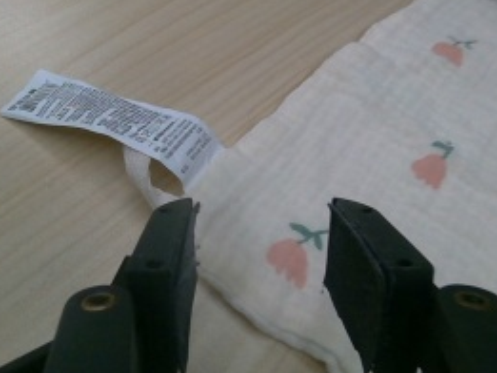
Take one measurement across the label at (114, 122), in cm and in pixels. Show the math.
Real size ≈ 8.6 cm
Opposite edges: (24, 87), (209, 159)
Size in pixels = √((209 - 24)² + (159 - 87)²) = 199 px
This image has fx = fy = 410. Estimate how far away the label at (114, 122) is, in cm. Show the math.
Distance from the camera = focal length × real size / size in pixels = 410 × 8.6 / 199 = 17.7 cm
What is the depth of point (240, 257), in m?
0.151
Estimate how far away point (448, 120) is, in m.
0.196
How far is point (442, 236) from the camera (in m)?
0.165
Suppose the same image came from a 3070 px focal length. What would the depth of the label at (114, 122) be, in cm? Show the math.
Distance from the camera = focal length × real size / size in pixels = 3070 × 8.6 / 199 = 132.7 cm
